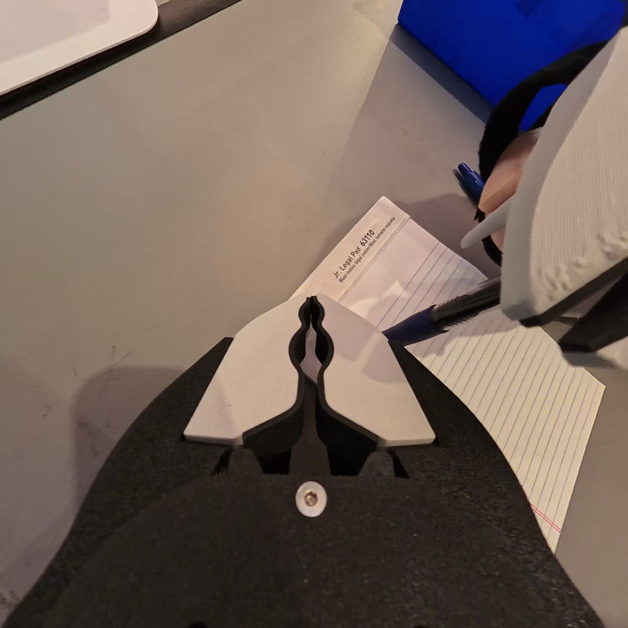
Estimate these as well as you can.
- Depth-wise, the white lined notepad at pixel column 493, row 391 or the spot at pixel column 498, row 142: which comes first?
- The spot at pixel column 498, row 142.
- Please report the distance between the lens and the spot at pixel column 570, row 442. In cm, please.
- Around 16.8 cm.
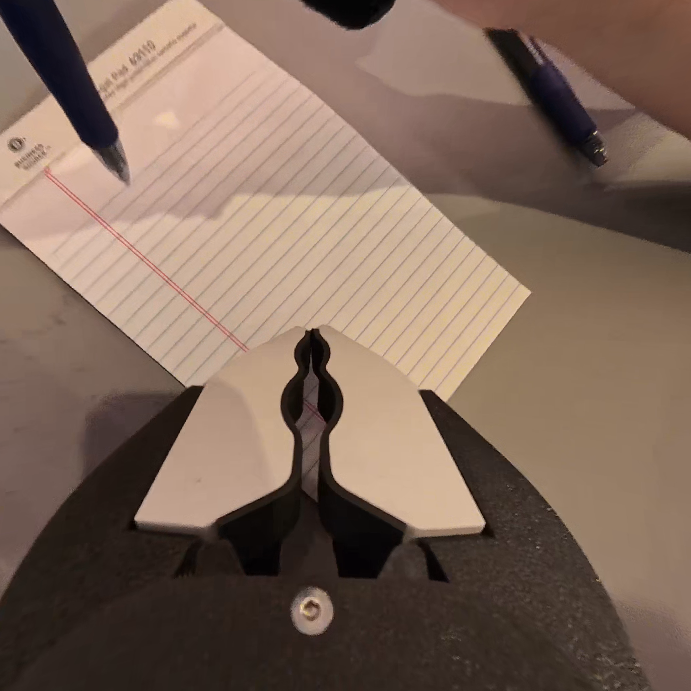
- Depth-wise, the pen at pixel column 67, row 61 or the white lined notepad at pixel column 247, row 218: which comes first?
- The pen.
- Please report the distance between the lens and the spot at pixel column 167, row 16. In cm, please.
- Around 16.1 cm.
